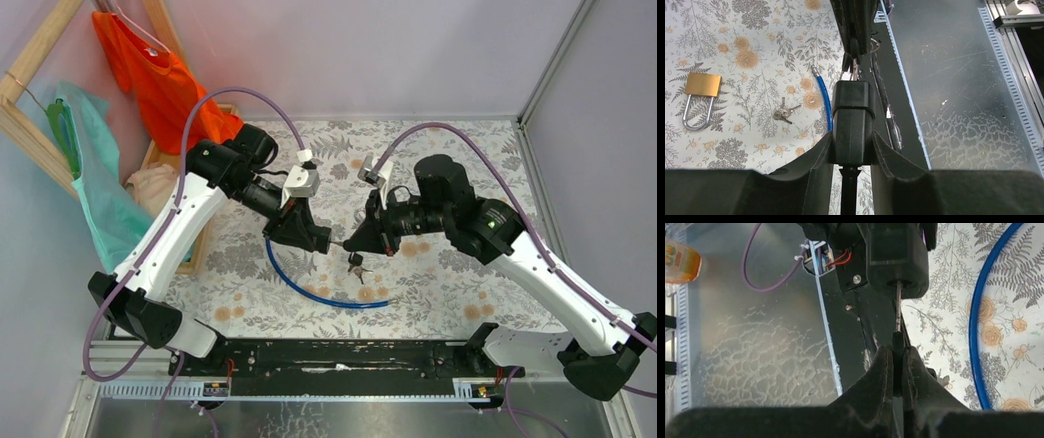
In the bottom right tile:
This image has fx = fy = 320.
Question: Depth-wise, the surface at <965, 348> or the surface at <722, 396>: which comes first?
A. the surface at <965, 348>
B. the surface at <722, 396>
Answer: A. the surface at <965, 348>

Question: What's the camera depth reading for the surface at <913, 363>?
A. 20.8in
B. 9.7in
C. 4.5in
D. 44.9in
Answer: C. 4.5in

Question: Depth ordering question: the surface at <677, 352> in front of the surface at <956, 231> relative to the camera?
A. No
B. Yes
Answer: A. No

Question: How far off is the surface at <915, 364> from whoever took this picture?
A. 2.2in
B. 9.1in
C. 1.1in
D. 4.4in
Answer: D. 4.4in

